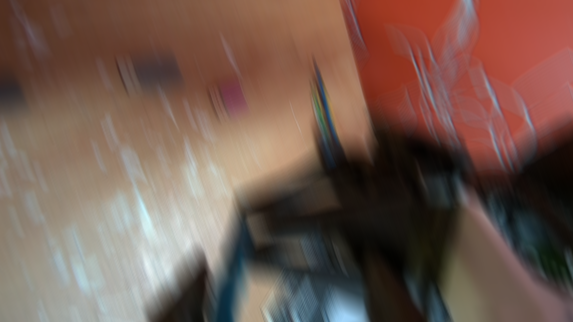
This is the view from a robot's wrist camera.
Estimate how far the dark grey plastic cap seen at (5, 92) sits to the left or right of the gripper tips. Left 0.177 m.
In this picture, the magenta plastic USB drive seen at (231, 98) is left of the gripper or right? Left.
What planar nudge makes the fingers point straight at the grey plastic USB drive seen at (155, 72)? Left 0.120 m, then up 0.024 m.
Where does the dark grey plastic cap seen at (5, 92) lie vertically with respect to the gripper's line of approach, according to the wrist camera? Up 0.033 m.
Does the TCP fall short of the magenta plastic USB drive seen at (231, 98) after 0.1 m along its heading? Yes.
